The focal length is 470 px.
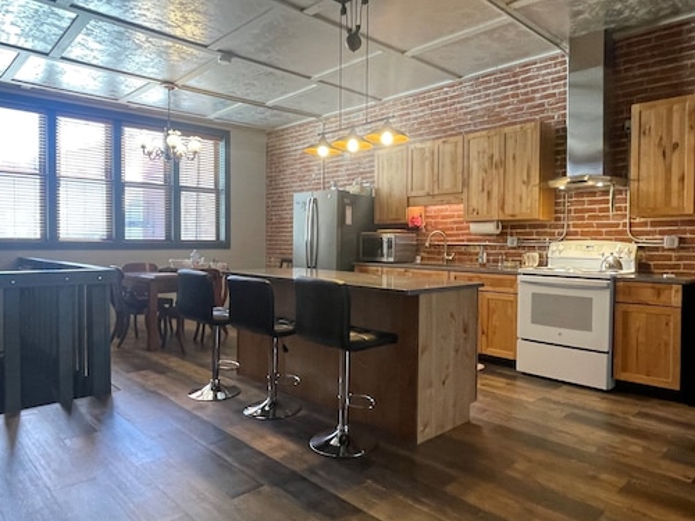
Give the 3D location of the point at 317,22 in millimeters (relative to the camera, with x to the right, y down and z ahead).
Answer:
(-238, -1942, 3797)

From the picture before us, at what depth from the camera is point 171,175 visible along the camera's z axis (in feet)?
23.3

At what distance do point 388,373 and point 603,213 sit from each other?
8.66 feet

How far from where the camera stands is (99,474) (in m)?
2.44

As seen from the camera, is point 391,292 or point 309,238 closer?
point 391,292

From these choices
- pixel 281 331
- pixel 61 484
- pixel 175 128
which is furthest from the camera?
pixel 175 128

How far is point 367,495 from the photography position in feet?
7.24

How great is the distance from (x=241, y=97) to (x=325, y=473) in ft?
16.3

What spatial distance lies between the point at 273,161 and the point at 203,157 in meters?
1.11

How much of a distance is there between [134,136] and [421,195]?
423 centimetres

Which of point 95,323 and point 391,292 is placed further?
point 95,323

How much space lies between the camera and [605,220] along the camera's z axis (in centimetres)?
411

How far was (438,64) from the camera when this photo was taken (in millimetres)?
4704

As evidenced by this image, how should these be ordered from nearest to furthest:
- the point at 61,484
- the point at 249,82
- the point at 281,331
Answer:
the point at 61,484, the point at 281,331, the point at 249,82

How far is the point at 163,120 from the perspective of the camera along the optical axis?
6970 millimetres

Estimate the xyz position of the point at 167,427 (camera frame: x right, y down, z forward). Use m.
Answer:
(-1.11, 1.03, 3.03)

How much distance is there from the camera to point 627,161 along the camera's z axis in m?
3.95

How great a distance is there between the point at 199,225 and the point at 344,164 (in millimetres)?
2492

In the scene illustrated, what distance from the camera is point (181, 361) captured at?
4619 millimetres

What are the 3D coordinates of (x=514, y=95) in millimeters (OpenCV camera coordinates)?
(1732, -1708, 4695)

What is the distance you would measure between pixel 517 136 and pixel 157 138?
501 centimetres

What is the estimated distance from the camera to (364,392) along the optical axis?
122 inches

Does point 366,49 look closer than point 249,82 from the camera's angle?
Yes
